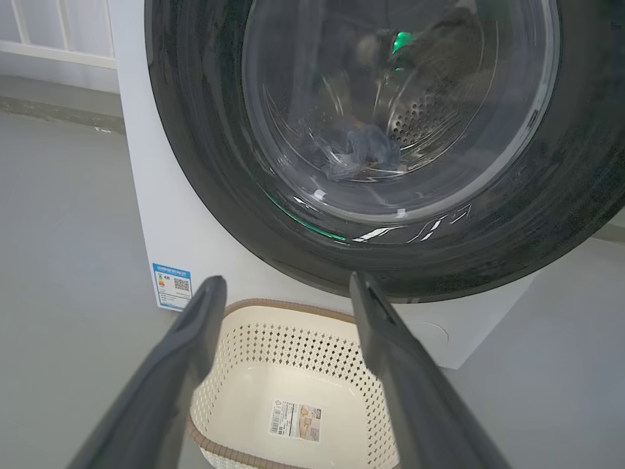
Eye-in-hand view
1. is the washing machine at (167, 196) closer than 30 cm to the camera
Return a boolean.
False
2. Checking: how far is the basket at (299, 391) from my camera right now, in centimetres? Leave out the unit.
52.6
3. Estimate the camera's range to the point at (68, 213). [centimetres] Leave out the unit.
73.1
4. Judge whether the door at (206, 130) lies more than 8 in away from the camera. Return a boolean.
True
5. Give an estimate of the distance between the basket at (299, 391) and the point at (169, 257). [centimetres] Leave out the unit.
30.7
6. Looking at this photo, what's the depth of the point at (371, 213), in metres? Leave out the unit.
0.417
